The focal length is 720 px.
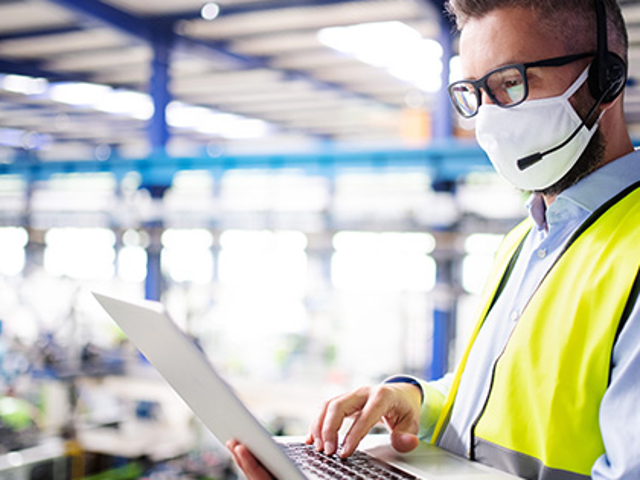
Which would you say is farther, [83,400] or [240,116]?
[240,116]

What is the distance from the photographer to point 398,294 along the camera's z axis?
1305cm

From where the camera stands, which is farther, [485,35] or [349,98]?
[349,98]

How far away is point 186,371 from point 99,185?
40.2ft

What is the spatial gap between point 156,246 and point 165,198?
0.76 metres

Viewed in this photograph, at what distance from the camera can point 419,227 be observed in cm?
621

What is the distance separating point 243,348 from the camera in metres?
12.9

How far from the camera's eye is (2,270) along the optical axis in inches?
429

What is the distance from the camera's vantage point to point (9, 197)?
483 inches

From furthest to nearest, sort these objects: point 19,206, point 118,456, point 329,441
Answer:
point 19,206 → point 118,456 → point 329,441

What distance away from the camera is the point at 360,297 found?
14052mm

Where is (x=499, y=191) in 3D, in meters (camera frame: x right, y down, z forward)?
(2.32, -0.63, 9.17)

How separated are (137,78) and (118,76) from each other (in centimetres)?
29

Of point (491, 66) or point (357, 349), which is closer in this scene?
point (491, 66)

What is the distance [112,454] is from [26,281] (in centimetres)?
619

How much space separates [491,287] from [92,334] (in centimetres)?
1295

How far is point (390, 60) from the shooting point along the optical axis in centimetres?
890

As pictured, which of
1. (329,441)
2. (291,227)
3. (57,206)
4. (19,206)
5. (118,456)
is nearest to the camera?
(329,441)

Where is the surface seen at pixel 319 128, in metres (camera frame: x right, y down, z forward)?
(-0.01, -2.18, 14.07)

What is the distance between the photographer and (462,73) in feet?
4.21

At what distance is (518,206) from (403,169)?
11.0ft

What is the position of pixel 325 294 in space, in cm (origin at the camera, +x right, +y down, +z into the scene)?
(12, 114, 1497)

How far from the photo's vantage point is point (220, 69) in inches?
398
